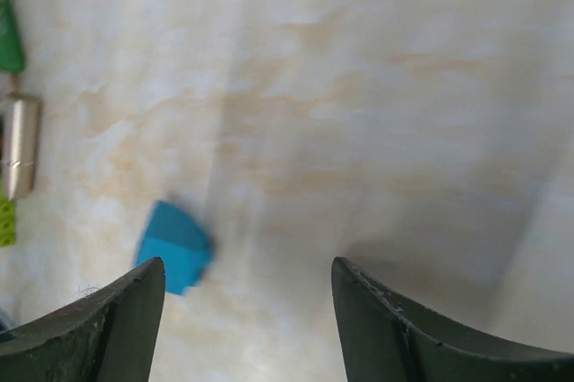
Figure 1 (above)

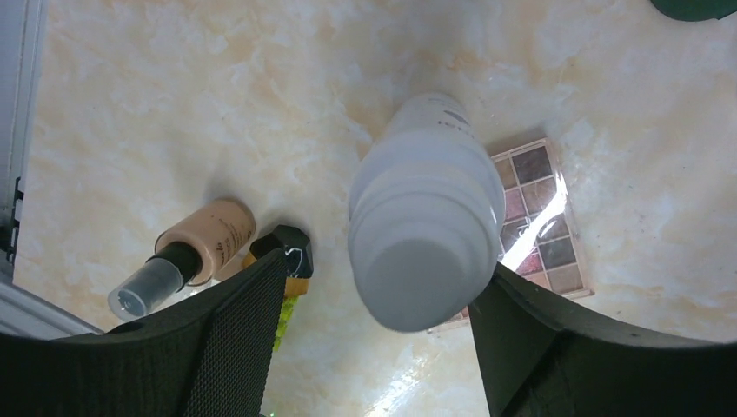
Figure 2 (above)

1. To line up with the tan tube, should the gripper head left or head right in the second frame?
left
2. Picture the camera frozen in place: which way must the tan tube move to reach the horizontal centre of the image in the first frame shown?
right
